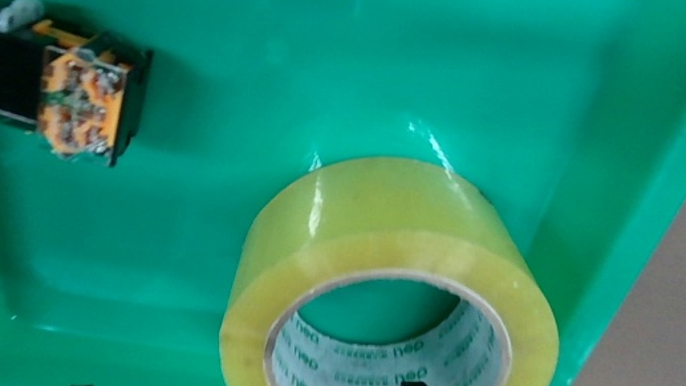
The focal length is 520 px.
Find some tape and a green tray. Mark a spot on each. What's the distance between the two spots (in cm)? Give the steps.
Tape: pixel (365, 219), depth ≈ 15.4 cm
Green tray: pixel (435, 20), depth ≈ 16.0 cm
Gap in the image plane ≈ 6.6 cm
Depth gap = 16.0 - 15.4 = 0.6 cm
Straight-line distance = √(gap in the image plane² + depth gap²) = √(6.6² + 0.6²) = 6.6 cm
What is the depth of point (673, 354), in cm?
22.2
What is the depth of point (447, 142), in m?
0.181
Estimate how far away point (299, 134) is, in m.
0.182
